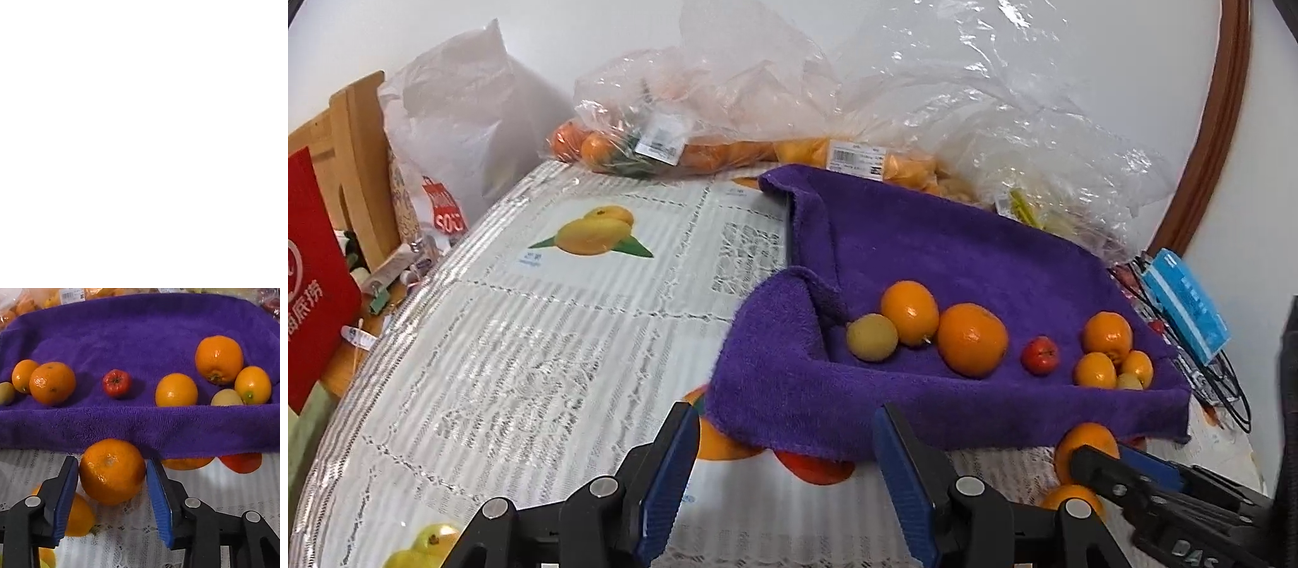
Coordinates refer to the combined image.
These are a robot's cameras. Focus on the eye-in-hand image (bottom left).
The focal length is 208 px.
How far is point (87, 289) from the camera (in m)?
0.309
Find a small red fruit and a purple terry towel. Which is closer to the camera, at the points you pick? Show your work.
Small red fruit: at (116, 383), depth ~ 16.6 cm
Purple terry towel: at (142, 423), depth ~ 12.5 cm
Comparison: 12.5 < 16.6
Answer: purple terry towel
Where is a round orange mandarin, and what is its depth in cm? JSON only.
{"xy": [112, 471], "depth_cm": 10.9}
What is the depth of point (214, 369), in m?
0.151
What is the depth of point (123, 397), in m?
0.178
